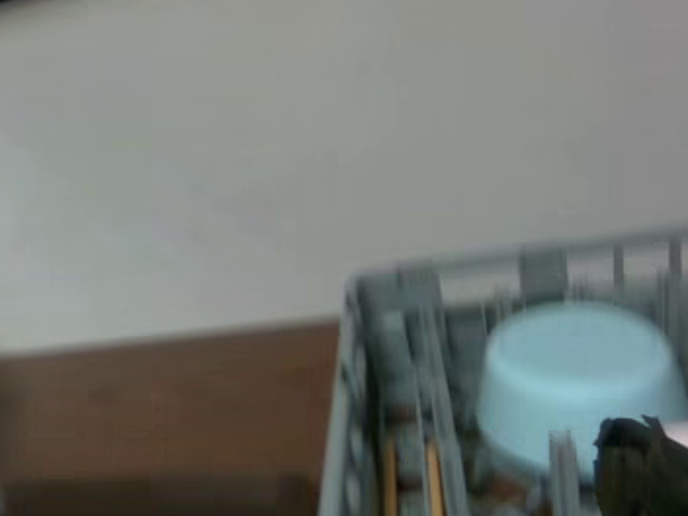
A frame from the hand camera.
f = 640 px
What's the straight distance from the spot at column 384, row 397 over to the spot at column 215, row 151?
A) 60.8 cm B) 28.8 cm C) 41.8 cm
B)
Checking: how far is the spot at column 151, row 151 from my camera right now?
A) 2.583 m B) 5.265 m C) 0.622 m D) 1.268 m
C)
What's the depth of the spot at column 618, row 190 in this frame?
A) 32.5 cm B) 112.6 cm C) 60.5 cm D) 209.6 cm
C)
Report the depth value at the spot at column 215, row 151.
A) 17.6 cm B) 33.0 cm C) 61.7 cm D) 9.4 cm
C)
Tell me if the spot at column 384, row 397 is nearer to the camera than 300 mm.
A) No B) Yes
A)
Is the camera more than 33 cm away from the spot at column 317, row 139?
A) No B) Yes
B)
